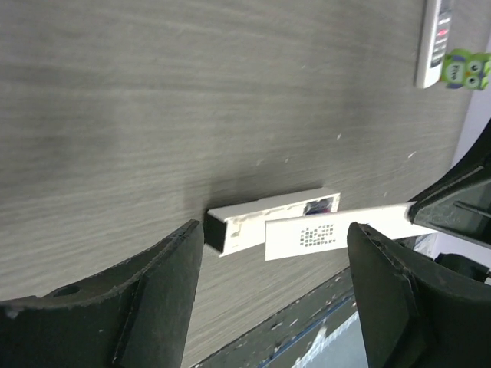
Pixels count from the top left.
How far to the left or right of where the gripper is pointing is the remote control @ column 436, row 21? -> right by 18.9 cm
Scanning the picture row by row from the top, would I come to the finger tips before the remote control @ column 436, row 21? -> no
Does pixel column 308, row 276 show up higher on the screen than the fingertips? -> no
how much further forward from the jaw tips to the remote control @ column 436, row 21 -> 33.1 cm
